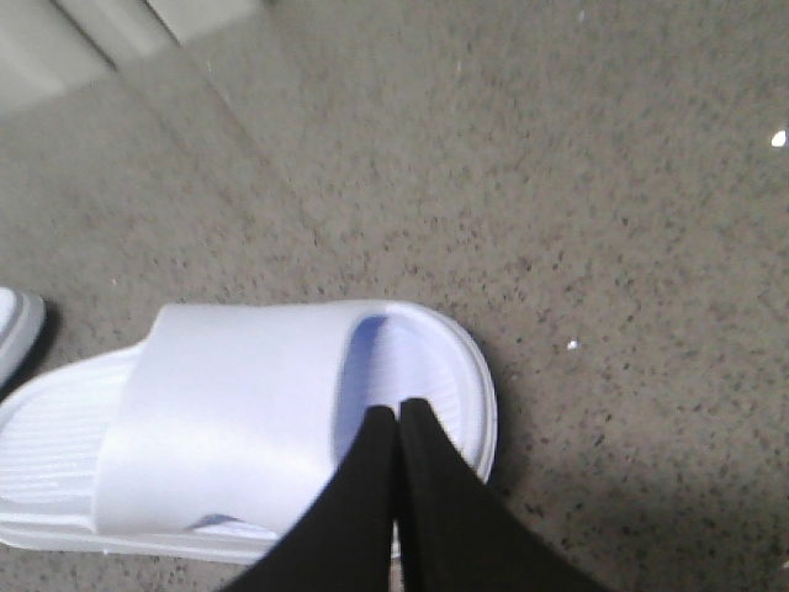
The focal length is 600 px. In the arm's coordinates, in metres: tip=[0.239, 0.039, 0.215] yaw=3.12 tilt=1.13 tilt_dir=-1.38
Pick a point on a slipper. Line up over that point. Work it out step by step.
Slipper: pixel (188, 443)
Spot straight below the gripper: (532, 578)
Offset right in the image ~ -0.092 m
Offset up in the image ~ 0.039 m
Image right, in the arm's axes = (cos(yaw), sin(yaw)) = (cos(3.12), sin(3.12)) = (-1.000, 0.022)
Image up, in the arm's axes = (-sin(yaw), cos(yaw)) = (-0.022, -1.000)
Move = offset right * image right + offset up * image up = -0.092 * (-1.000, 0.022) + 0.039 * (-0.022, -1.000) = (0.091, -0.041) m
New position = tip + move = (0.239, 0.039) + (0.091, -0.041) = (0.330, -0.002) m
Length of the move = sqrt(0.091**2 + (-0.041)**2) = 0.100 m
Lined up before the move (within 0.02 m)? 0.100 >= 0.02, so no
